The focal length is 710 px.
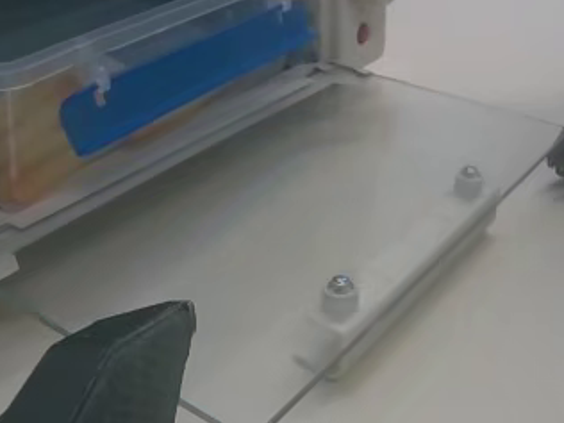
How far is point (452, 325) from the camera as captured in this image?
261 mm

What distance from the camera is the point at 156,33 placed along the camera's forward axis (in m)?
0.300

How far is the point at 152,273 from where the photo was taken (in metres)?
0.302

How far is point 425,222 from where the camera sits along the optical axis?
12.10 inches

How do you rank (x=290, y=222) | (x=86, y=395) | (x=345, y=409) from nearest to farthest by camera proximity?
(x=86, y=395), (x=345, y=409), (x=290, y=222)

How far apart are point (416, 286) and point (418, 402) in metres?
0.055

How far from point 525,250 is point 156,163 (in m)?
0.165

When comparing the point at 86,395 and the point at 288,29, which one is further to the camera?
the point at 288,29

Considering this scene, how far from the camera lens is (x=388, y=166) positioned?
1.197ft

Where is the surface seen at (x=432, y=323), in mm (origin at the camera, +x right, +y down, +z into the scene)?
(57, 43, 262)

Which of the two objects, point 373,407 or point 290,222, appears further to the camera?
point 290,222

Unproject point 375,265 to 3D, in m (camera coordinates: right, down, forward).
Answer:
(0.038, 0.022, 0.282)

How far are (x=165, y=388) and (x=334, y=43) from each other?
34.2 cm

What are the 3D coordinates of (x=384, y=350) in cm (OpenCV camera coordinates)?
(3.7, 5.1, 25.1)

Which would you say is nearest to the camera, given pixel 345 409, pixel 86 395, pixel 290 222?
pixel 86 395

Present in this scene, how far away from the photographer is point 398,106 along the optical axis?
431mm

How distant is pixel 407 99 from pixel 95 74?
21.3cm

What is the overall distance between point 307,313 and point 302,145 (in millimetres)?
143

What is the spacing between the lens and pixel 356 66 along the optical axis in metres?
0.418

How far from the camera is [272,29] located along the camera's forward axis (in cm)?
36.0

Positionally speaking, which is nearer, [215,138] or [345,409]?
[345,409]

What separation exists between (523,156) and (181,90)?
0.593 feet

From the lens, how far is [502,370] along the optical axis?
0.799 ft
